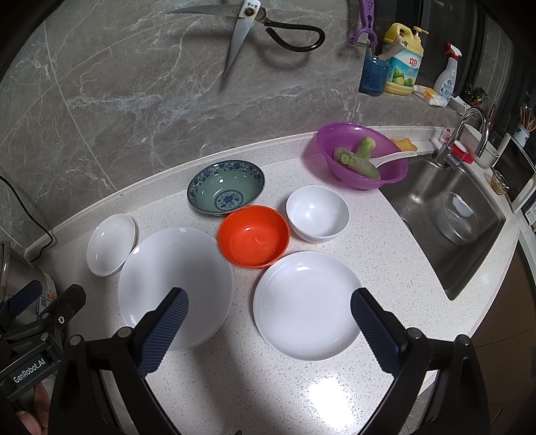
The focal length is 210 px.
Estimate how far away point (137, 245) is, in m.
0.334
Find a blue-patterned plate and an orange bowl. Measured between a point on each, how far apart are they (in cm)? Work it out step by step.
Blue-patterned plate: pixel (226, 186), depth ~ 40.2 cm
Orange bowl: pixel (254, 236), depth ~ 34.4 cm
Offset in the image plane ~ 11.6 cm
Depth offset = 40.2 - 34.4 = 5.8 cm
Total distance = sqrt(offset in the image plane**2 + depth offset**2) = sqrt(11.6**2 + 5.8**2) = 13.0 cm
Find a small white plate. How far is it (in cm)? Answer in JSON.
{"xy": [302, 315], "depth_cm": 27.3}
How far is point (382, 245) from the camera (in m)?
0.330
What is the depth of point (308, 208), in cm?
37.7
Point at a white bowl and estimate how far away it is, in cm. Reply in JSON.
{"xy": [317, 212], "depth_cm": 37.4}
